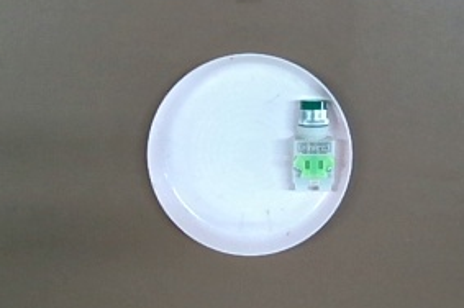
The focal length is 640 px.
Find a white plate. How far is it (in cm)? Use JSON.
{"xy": [223, 125], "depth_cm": 58.5}
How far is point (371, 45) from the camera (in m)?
0.578
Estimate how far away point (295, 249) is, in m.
0.599
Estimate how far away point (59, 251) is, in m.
0.597
